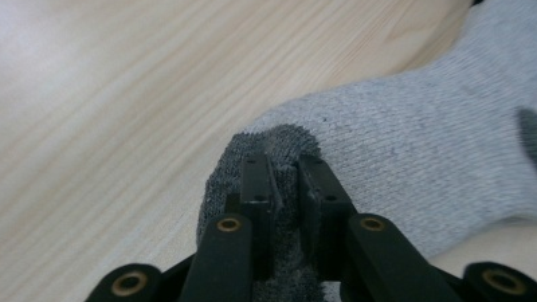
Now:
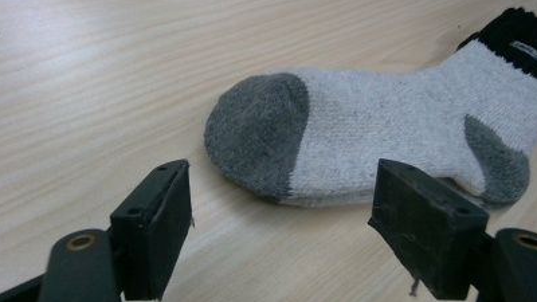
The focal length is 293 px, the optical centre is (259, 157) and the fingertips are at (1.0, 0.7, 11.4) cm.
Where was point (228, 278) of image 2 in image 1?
out of view
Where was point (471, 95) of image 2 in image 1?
[519, 75]
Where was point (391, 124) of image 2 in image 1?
[439, 152]
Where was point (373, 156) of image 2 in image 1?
[420, 214]
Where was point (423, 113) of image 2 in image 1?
[468, 123]
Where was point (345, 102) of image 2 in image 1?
[377, 140]
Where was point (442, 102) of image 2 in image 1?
[486, 98]
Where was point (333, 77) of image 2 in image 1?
[349, 98]
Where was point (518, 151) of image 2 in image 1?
out of view
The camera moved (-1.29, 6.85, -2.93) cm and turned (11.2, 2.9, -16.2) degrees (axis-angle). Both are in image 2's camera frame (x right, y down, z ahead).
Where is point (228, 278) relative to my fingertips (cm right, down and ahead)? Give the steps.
Match in image 1: out of view, so can't triangulate
Depth ≈ 14.0 cm
Right of the camera = (x − centre x) × depth ÷ focal length = (228 − 259) × 14.0 ÷ 293 = -1.5 cm
Down from the camera = (y − centre y) × depth ÷ focal length = (278 − 157) × 14.0 ÷ 293 = 5.8 cm
From the fingertips = (right, down, depth) − fingertips = (-1.5, 5.8, 14.0) − (1.0, 0.7, 11.4) = (-2.5, 5.1, 2.6) cm
Between the fingers? no
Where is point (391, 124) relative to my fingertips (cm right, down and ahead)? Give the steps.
Match in image 1: (439, 152)
Lens distortion: small
With the camera's turn undone = (439, 152) rotated by (-11.2, -2.9, 16.2) degrees = (411, 257)
Parallax in y = 257 − 124 = 133 px
Pixels from centre = 257 − 157 = 100 px
Depth = (focal length × move down − pixels from centre × move ahead) ÷ parallax = (293 × 6.85 − 100 × (-2.93)) ÷ 133 = (2007.05 − (-293)) ÷ 133 = 2300.05 ÷ 133 = 17.3 cm
Right of the camera = (x − centre x) × depth ÷ focal length = (391 − 259) × 17.3 ÷ 293 = 7.8 cm
Down from the camera = (y − centre y) × depth ÷ focal length = (124 − 157) × 17.3 ÷ 293 = -1.9 cm
From the fingertips = (right, down, depth) − fingertips = (7.8, -1.9, 17.3) − (1.0, 0.7, 11.4) = (6.8, -2.6, 5.9) cm
Between the fingers? no
